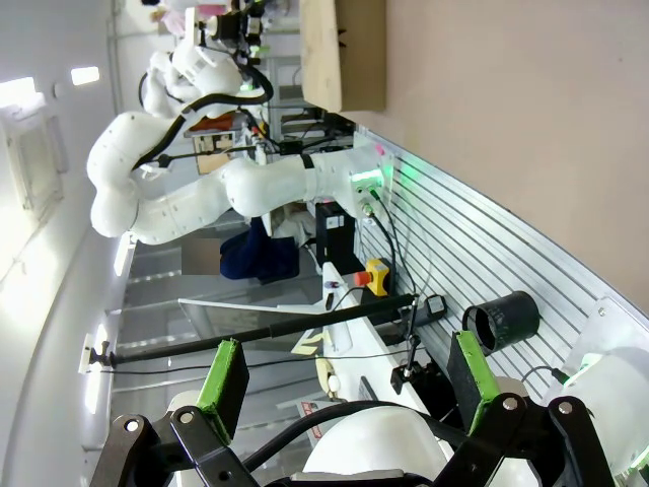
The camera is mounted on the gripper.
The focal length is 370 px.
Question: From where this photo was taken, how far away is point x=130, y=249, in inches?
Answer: 181.9 in.

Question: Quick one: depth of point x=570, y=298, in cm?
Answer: 43.3 cm.

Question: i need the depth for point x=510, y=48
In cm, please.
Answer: 30.1 cm.

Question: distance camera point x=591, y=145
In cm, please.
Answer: 24.4 cm.

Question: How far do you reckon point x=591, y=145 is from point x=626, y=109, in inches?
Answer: 1.9 in.

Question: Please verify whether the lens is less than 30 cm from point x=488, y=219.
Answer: No.

